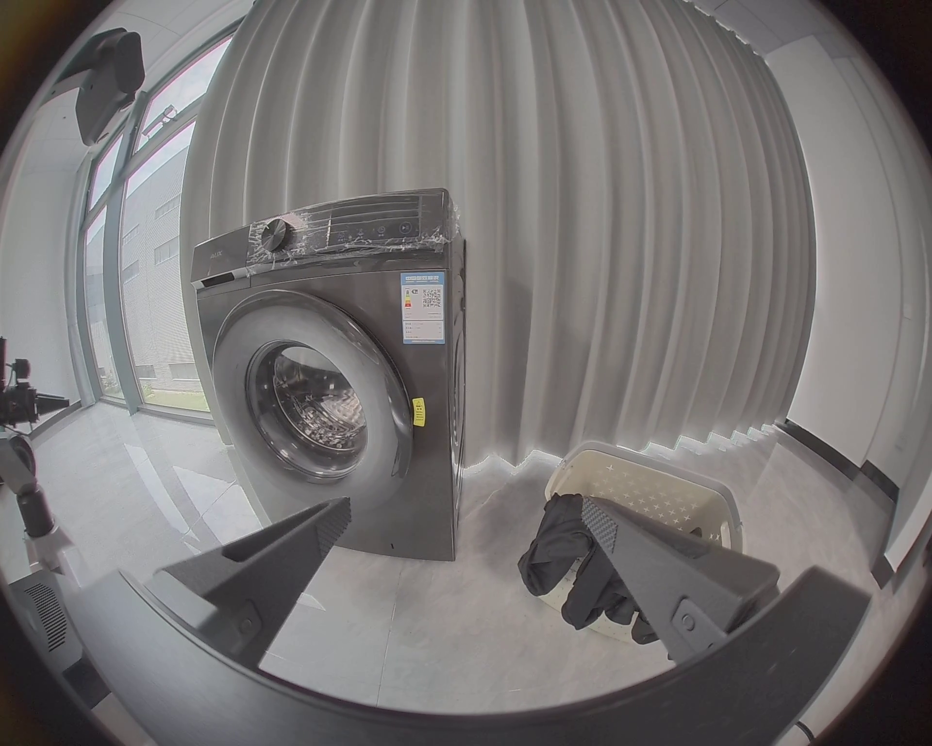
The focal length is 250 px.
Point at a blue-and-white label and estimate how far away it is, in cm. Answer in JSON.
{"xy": [422, 288], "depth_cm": 36.5}
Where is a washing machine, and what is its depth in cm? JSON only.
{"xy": [331, 309], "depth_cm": 34.0}
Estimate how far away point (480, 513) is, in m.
0.77
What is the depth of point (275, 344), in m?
0.40
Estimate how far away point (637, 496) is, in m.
0.50
